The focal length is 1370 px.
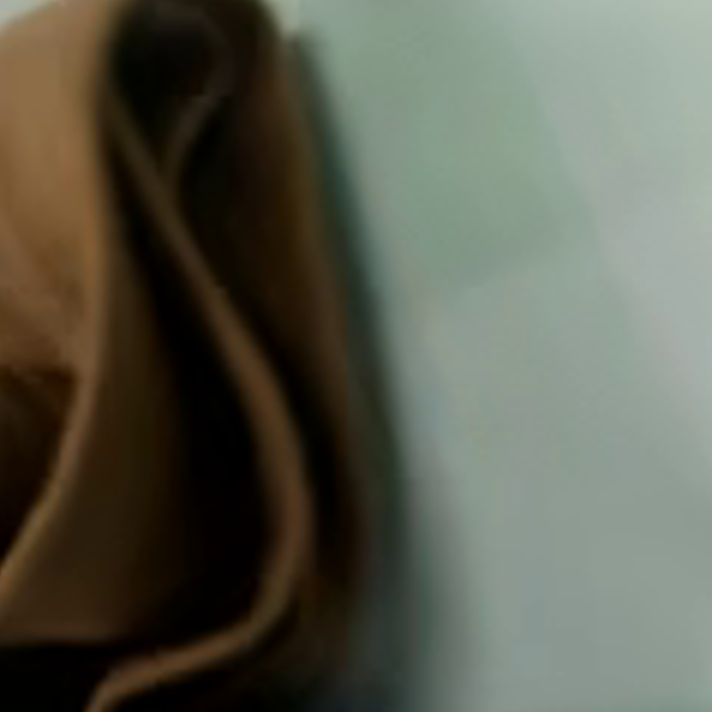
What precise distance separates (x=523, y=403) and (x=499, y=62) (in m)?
0.031

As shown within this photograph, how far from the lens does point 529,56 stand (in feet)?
0.379

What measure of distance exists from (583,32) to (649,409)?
0.103ft

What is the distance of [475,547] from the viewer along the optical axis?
13.7 centimetres

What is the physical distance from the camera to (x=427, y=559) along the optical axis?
0.464ft

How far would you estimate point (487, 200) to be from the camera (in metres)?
0.123

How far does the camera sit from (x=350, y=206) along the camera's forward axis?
0.134 metres

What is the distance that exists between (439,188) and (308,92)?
0.017m

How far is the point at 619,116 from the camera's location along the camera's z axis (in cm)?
11.2

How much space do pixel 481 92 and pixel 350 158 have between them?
1.7 centimetres

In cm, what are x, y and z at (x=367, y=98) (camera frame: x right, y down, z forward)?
(0.1, -2.3, 12.8)

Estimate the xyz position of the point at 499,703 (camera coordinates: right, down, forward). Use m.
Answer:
(0.015, 0.035, 0.141)

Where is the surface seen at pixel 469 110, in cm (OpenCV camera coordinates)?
(0.9, -2.1, 12.1)

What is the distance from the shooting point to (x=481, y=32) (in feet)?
0.386

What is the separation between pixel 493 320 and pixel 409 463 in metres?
0.020

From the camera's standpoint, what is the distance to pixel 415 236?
13.0 cm

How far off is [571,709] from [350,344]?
1.64 inches

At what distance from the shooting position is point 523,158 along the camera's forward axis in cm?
11.9
